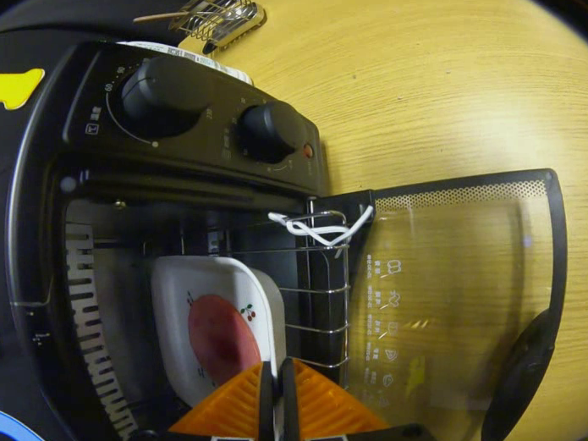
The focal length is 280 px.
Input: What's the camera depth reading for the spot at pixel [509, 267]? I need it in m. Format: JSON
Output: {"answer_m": 0.139}
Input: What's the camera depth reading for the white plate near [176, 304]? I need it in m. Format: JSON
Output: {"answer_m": 0.194}
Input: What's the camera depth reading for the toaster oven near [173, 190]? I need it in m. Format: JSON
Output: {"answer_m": 0.105}
